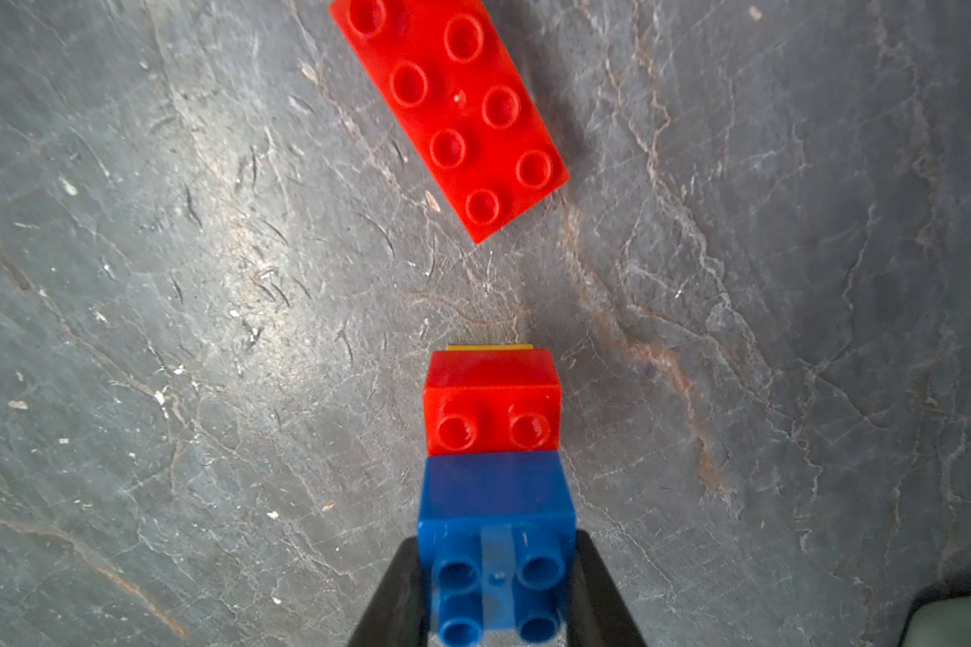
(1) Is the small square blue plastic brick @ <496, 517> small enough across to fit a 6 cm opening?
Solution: yes
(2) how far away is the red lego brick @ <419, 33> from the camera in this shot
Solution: 10 cm
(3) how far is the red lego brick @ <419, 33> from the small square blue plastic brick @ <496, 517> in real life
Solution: 10 cm
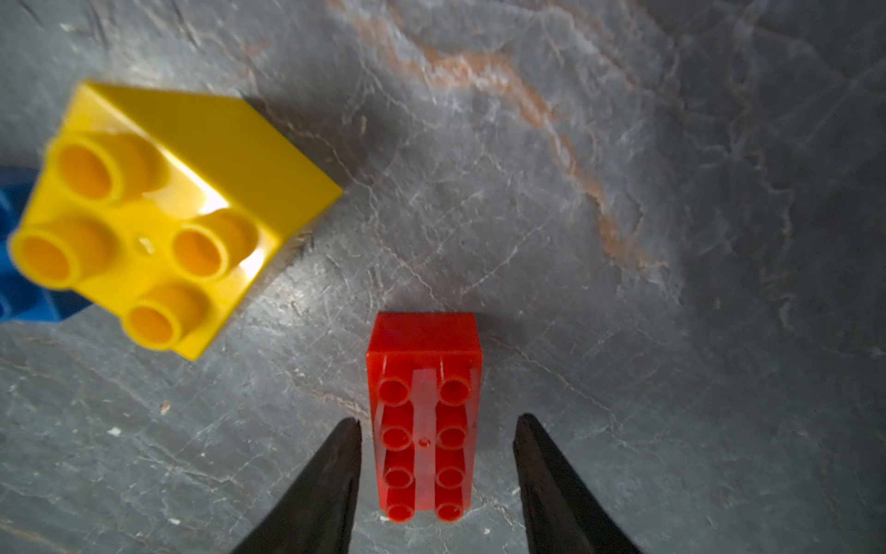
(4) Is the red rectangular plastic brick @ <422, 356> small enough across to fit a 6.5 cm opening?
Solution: yes
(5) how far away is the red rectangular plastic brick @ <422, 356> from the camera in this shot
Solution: 8 cm
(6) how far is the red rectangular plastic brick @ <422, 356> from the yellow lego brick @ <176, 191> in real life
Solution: 6 cm
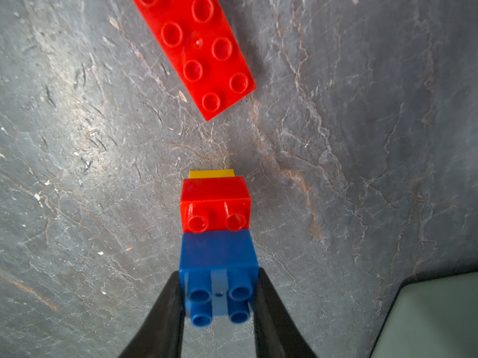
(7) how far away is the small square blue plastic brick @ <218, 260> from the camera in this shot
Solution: 8 cm
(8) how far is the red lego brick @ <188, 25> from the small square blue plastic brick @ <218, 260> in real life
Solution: 10 cm
